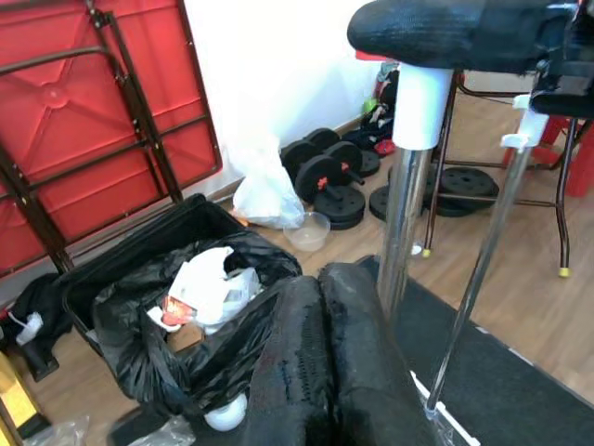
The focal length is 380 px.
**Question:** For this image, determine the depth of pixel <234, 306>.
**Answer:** 875 mm

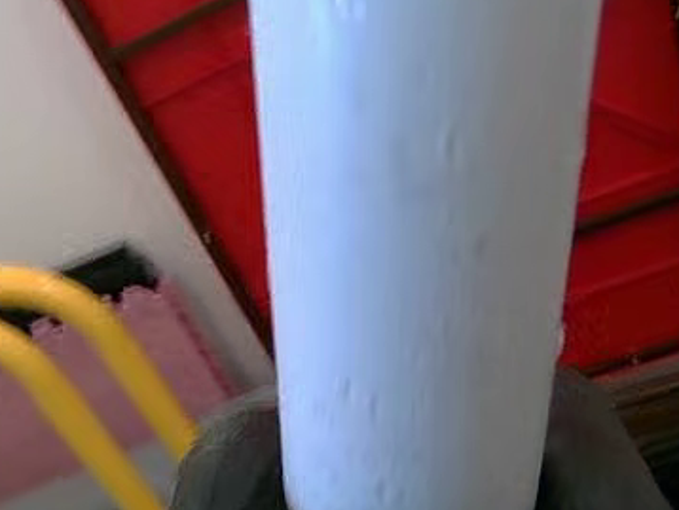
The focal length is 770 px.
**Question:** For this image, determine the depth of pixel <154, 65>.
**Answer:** 837 mm

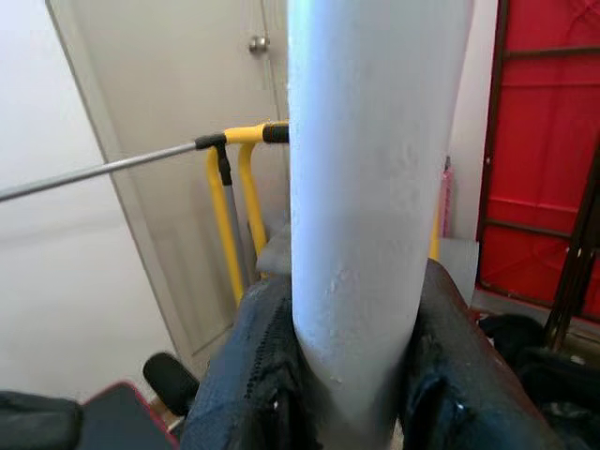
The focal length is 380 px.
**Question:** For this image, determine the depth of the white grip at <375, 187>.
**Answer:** 54 mm

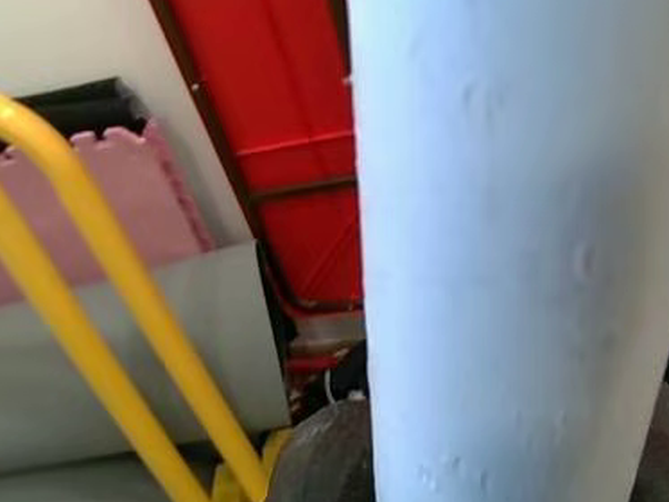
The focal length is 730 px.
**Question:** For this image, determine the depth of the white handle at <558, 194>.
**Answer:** 56 mm

